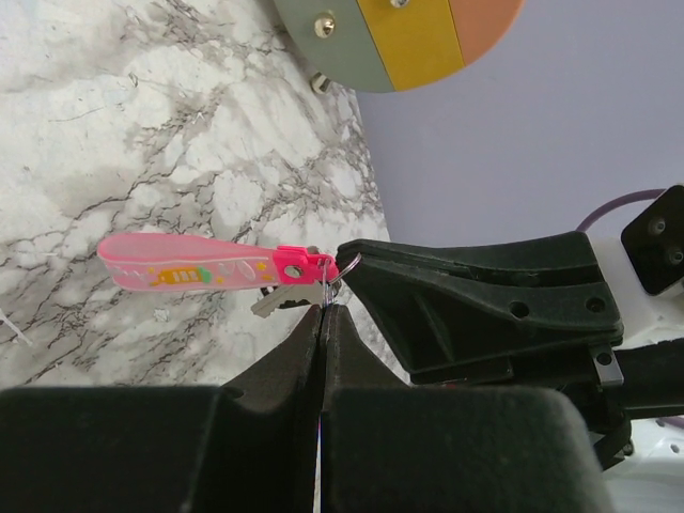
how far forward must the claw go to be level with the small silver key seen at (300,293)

0.7 in

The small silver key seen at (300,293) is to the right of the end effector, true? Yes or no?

No

